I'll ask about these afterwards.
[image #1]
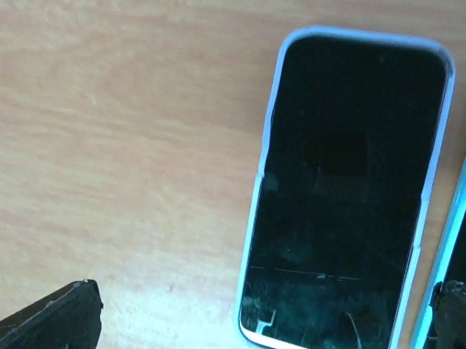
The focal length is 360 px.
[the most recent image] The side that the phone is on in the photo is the right.
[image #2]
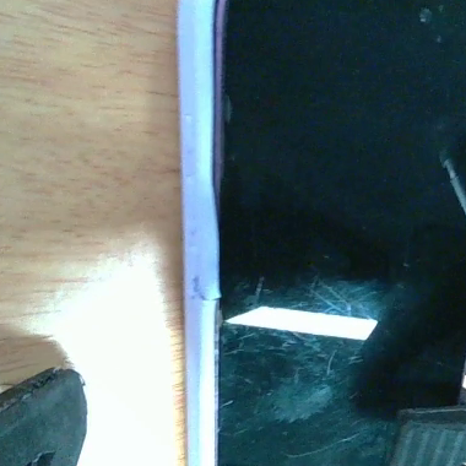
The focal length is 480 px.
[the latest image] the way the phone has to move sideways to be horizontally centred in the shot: left.
